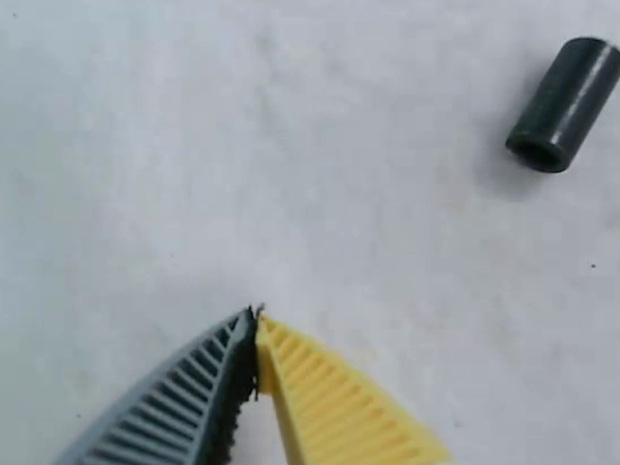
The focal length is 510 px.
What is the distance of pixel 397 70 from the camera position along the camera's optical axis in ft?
0.525

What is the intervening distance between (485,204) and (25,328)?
14.0 cm

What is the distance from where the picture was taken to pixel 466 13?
16.2 cm

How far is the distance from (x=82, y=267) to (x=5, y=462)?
5.8 cm

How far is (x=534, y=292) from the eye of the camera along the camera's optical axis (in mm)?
142

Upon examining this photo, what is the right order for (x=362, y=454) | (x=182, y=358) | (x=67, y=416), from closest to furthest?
(x=362, y=454)
(x=182, y=358)
(x=67, y=416)

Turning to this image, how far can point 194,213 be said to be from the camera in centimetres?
15.4

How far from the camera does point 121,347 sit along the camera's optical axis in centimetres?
14.6

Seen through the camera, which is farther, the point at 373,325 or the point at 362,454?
the point at 373,325

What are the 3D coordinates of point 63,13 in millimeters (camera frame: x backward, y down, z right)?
(-175, -75, -85)

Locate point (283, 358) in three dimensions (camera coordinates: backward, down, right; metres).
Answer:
(-0.110, 0.027, -0.006)

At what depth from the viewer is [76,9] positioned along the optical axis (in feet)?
0.572

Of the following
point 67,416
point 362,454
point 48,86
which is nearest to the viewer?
point 362,454

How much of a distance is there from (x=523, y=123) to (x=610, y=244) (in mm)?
41

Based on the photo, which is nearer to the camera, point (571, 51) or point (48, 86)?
point (571, 51)

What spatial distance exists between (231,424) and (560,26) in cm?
14.8

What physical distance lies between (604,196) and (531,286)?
0.109ft

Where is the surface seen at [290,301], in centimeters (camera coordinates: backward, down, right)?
(-14.6, 2.0, -0.6)

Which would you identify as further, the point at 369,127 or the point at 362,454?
the point at 369,127

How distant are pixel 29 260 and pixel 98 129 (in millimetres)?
46

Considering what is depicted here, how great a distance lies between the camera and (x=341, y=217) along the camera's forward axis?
0.151 metres

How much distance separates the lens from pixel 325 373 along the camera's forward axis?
0.105 meters

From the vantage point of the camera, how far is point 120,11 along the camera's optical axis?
0.173m
